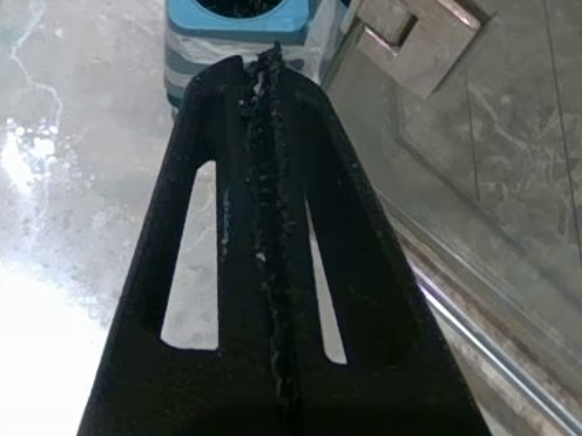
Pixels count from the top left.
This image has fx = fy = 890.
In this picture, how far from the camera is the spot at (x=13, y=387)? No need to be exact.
67 centimetres
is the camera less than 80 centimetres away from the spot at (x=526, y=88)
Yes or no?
yes
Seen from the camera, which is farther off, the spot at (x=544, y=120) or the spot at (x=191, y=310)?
the spot at (x=191, y=310)
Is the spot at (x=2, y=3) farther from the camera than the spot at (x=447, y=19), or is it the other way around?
the spot at (x=2, y=3)
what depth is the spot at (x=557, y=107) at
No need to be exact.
48 centimetres
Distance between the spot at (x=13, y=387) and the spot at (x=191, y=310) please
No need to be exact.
15 centimetres
